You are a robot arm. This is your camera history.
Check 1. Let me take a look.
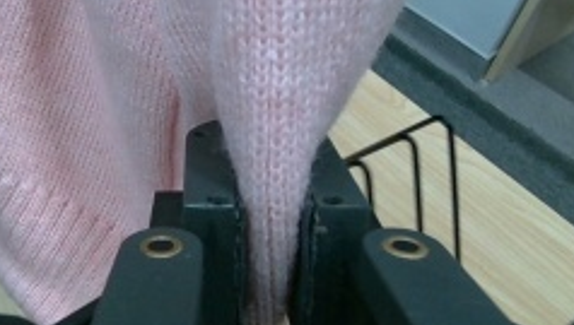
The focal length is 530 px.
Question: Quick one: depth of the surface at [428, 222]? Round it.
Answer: approximately 45 cm

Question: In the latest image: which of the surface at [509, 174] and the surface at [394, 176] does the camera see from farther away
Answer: the surface at [509, 174]

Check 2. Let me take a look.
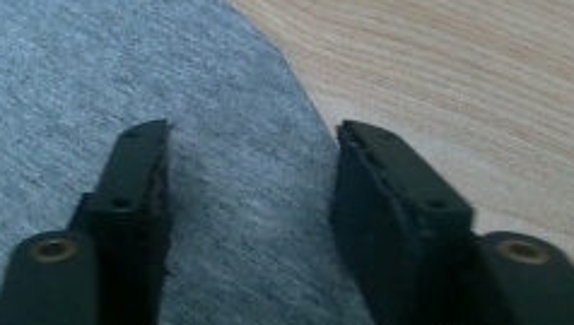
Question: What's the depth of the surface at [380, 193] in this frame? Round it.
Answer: approximately 8 cm

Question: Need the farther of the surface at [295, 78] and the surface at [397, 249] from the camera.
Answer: the surface at [295, 78]

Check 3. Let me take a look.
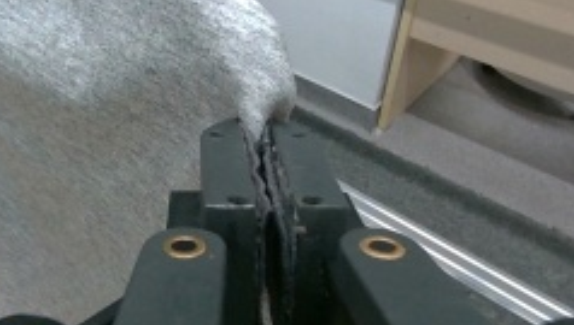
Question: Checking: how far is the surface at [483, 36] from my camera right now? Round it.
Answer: approximately 133 cm

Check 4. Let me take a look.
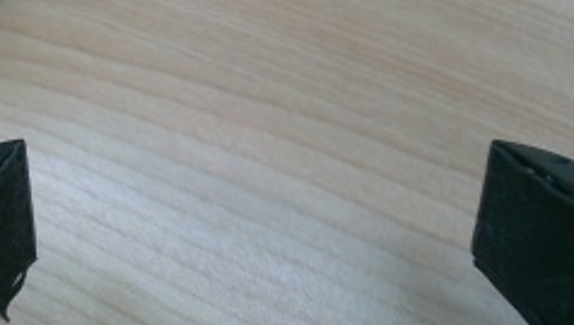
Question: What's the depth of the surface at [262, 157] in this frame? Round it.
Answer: approximately 14 cm

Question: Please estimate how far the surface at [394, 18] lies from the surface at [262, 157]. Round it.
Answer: approximately 6 cm

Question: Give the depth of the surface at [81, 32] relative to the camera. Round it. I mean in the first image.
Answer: approximately 16 cm

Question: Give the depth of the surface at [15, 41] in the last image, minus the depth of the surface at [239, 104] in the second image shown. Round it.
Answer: 4 cm

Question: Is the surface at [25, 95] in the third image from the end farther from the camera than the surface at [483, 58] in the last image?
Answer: nope

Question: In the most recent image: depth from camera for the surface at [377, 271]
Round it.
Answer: approximately 12 cm

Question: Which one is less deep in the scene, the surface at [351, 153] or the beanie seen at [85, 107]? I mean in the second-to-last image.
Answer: the beanie seen at [85, 107]

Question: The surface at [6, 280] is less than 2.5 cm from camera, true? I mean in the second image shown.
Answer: nope

